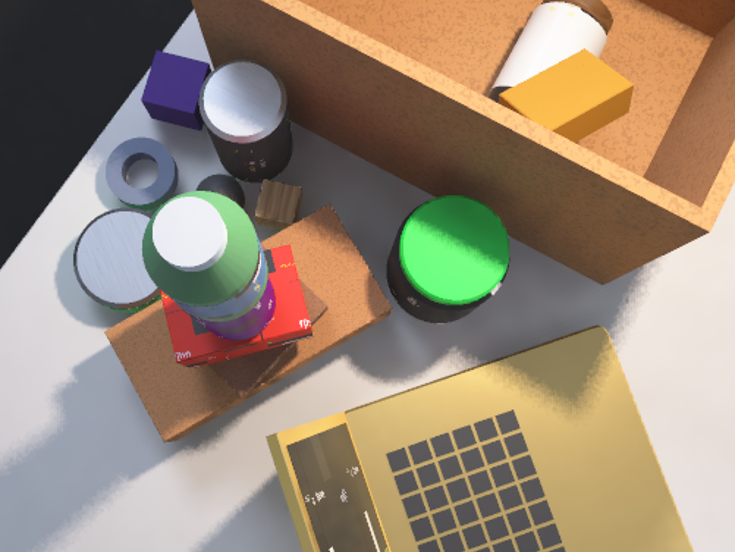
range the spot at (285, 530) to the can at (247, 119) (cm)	33.3
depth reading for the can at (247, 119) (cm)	66.0
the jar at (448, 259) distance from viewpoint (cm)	65.9
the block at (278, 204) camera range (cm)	74.2
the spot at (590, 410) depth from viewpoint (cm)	74.7
